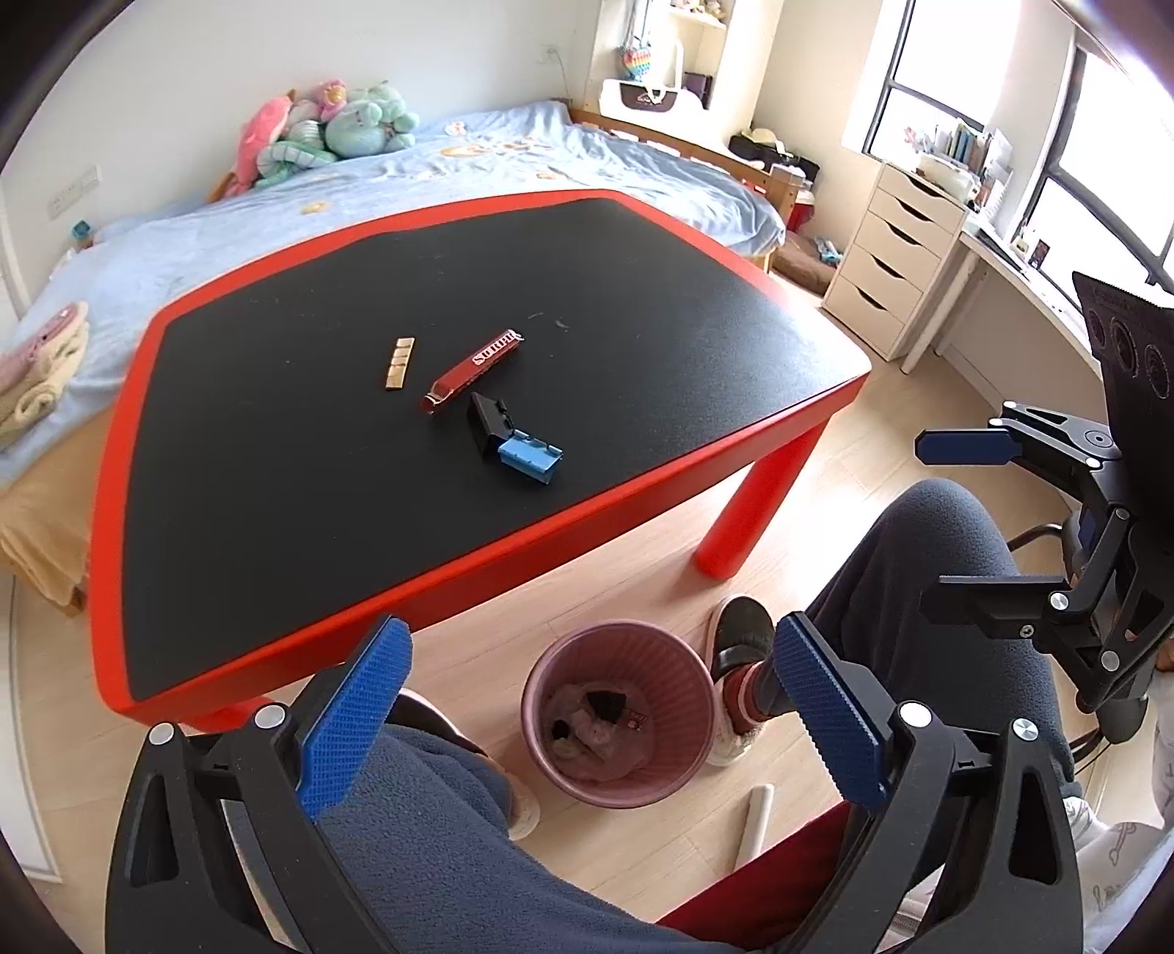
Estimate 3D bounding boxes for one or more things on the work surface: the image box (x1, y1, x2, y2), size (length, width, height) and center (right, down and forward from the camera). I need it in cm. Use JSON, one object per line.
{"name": "blue and black clip", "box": [468, 392, 564, 484], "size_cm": [7.3, 3.2, 1.7], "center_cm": [-4.6, -2.1, 26.3]}

